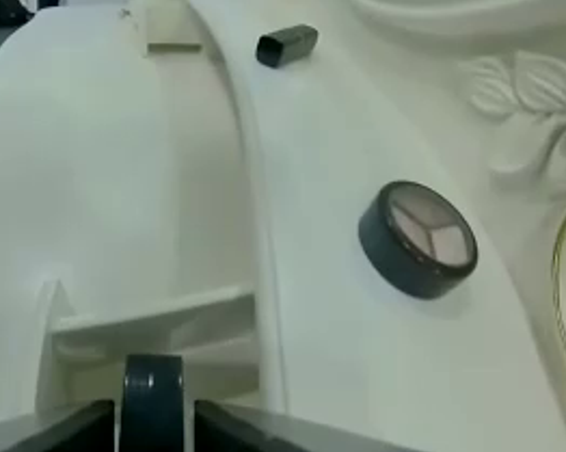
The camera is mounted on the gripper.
Query: What's the depth of the eyeshadow compact at pixel [418, 236] in this frame, in inches?
Result: 5.4 inches.
Query: Distance from camera to the spot at pixel [212, 230]: does it exceed 5 inches?
Result: yes
Query: How far back from the lens is the vanity at pixel [89, 174], in inches?
Result: The camera is 9.2 inches from the vanity at pixel [89, 174].
Query: Find the depth of the spot at pixel [46, 59]. Give it in inches.
Result: Its depth is about 13.7 inches.
Query: Ranking the spot at pixel [135, 104] and the spot at pixel [83, 293] by distance from the camera, which comes out farther?
Result: the spot at pixel [135, 104]
Query: For this image, is the spot at pixel [372, 364] less than 7 inches away from the camera?
Result: yes
Query: I need to know if the spot at pixel [227, 171] is closer than 30 inches to the camera.
Result: yes
